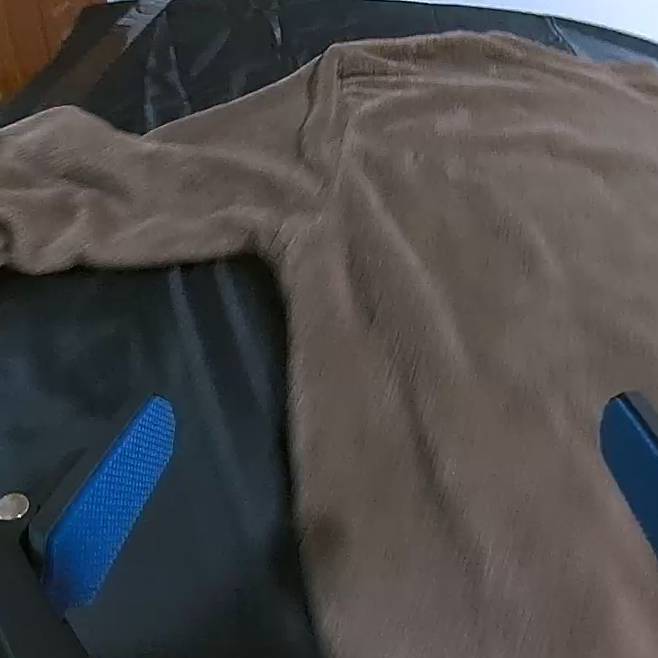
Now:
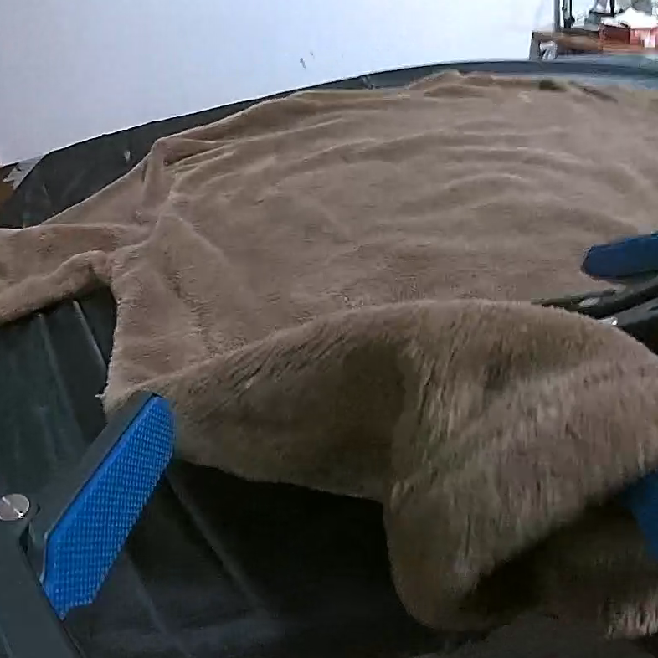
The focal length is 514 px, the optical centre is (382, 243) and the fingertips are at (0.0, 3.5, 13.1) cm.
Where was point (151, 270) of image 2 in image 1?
[335, 268]
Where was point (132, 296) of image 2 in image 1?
[314, 305]
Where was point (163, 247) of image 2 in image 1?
[346, 228]
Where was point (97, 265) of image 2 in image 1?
[264, 237]
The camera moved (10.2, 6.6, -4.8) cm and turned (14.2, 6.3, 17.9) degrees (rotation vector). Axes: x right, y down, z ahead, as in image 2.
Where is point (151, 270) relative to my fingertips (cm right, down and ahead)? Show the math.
Match in image 1: (335, 268)
Lens distortion: too large to triangulate
Estimated depth ≈ 28.8 cm
Right of the camera ≈ -13.9 cm
Down from the camera ≈ 1.6 cm
From the fingertips = (right, down, depth) - fingertips = (-13.9, 1.6, 28.8) - (0.0, 3.5, 13.1) = (-13.9, -1.9, 15.7) cm
Between the fingers? no
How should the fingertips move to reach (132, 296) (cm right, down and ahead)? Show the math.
Match in image 1: (314, 305)
Lens distortion: large, but it has little effect on this depth
Corrected for the turn = (314, 305) rotated by (-14.2, -6.3, -17.9) degrees = (295, 471)
Disparity in y = 471 - 296 = 175 px
Pixels from centre = 471 - 243 = 228 px
Depth = (focal length × move down - pixels from centre × move ahead) / disparity = (514 × 6.6 - 228 × (-4.8)) / 175 = (3392.4 - (-1094.4)) / 175 = 4486.8 / 175 = 25.6 cm
Right of the camera ≈ -13.7 cm
Down from the camera ≈ 2.9 cm
From the fingertips = (right, down, depth) - fingertips = (-13.7, 2.9, 25.6) - (0.0, 3.5, 13.1) = (-13.7, -0.6, 12.5) cm
Between the fingers? no
